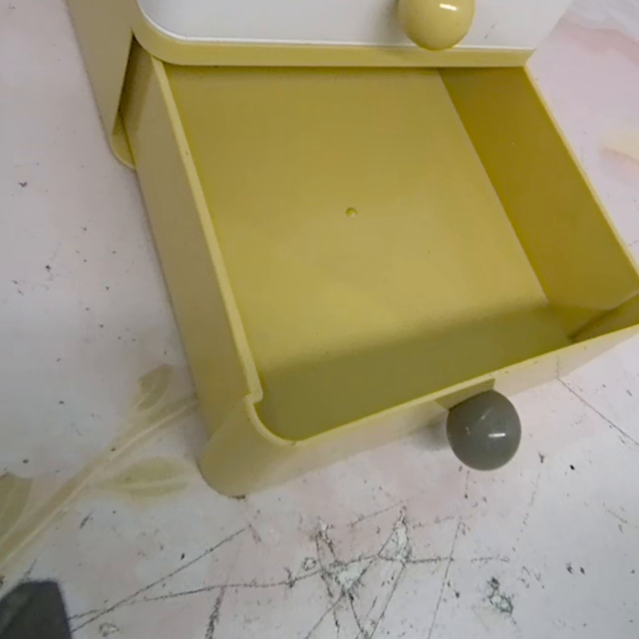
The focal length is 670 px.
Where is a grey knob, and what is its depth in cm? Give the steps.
Pixel: (485, 425)
Opposite edges: (451, 446), (518, 418)
Span in pixels = sqrt((518 - 451)^2 + (446 - 418)^2) = 73 px
True span ≈ 2.7 cm
Depth = focal length * true span / span in pixels = 670 * 2.7 / 73 = 24.8 cm
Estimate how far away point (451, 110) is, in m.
0.39
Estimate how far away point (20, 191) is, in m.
0.26
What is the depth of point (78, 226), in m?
0.26
